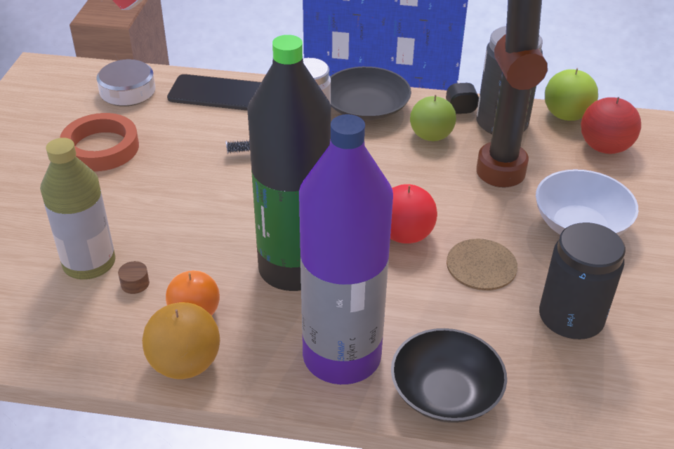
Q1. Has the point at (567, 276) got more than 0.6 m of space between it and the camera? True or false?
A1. True

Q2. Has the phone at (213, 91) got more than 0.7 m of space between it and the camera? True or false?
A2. True

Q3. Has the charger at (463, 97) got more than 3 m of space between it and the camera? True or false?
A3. False

